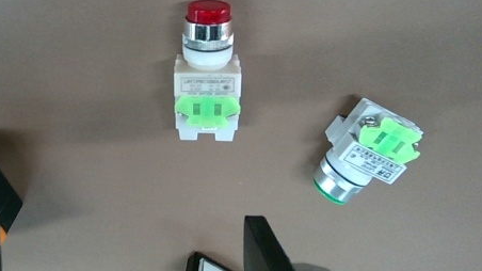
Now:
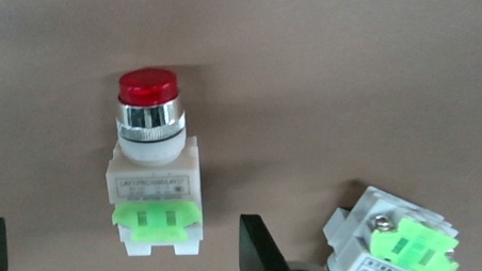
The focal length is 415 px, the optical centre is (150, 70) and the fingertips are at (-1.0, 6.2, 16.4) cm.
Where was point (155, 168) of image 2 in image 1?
[209, 71]
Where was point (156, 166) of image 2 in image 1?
[211, 70]
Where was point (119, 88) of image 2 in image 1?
[188, 11]
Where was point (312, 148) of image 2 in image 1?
[324, 69]
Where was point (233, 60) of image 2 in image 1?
out of view
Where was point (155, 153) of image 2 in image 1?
[210, 60]
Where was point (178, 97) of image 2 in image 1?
[230, 21]
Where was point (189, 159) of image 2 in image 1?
[234, 68]
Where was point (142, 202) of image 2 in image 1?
[198, 96]
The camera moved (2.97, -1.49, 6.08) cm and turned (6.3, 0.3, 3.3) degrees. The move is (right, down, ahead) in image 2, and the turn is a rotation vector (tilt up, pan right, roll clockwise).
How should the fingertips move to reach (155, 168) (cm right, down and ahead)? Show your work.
Same point in image 1: (209, 71)
Lens distortion: small
Corrected for the turn = (209, 71) rotated by (-6.3, -0.3, -3.3) degrees = (208, 113)
Disparity in y = 113 − 168 = -55 px
Pixels from centre = 113 − 70 = 43 px
Depth = (focal length × move down − pixels from centre × move ahead) / disparity = (415 × (-1.49) − 43 × 6.08) / (-55) = (-618.35 − 261.44) / (-55) = -879.79 / (-55) = 16.0 cm
Right of the camera = (x − centre x) × depth / focal length = (155 − 150) × 16.0 / 415 = 0.2 cm
Down from the camera = (y − centre y) × depth / focal length = (168 − 70) × 16.0 / 415 = 3.8 cm
From the fingertips = (right, down, depth) − fingertips = (0.2, 3.8, 16.0) − (-1.0, 6.2, 16.4) = (1.2, -2.4, -0.4) cm
Between the fingers? no
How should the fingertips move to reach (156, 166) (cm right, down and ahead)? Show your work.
Same point in image 1: (211, 70)
Lens distortion: small
Corrected for the turn = (211, 70) rotated by (-6.3, -0.3, -3.3) degrees = (210, 112)
Disparity in x = 210 − 156 = 54 px
Pixels from centre = 210 − 150 = 60 px
Depth = (focal length × move right − pixels from centre × move ahead) / disparity = (415 × 2.97 − 60 × 6.08) / 54 = (1232.55 − 364.8) / 54 = 867.75 / 54 = 16.1 cm
Right of the camera = (x − centre x) × depth / focal length = (156 − 150) × 16.1 / 415 = 0.2 cm
Down from the camera = (y − centre y) × depth / focal length = (166 − 70) × 16.1 / 415 = 3.7 cm
From the fingertips = (right, down, depth) − fingertips = (0.2, 3.7, 16.1) − (-1.0, 6.2, 16.4) = (1.2, -2.5, -0.3) cm
Between the fingers? no
